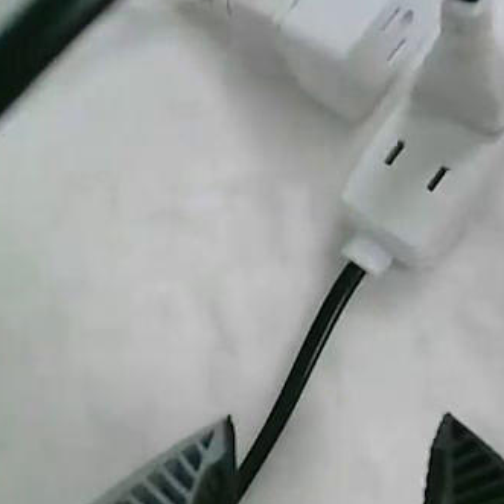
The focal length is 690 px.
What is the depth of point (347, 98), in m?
0.16
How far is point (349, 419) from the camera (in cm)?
15.6
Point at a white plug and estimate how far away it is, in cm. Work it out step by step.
Location: (439, 156)
Edge pixels: (377, 273), (498, 45)
Size in the image = sqrt((498 - 377)^2 + (273 - 45)^2) = 258 px
Actual size: about 5.1 cm
Depth = focal length * actual size / size in the image = 690 * 5.1 / 258 = 13.6 cm
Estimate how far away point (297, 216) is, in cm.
16.6
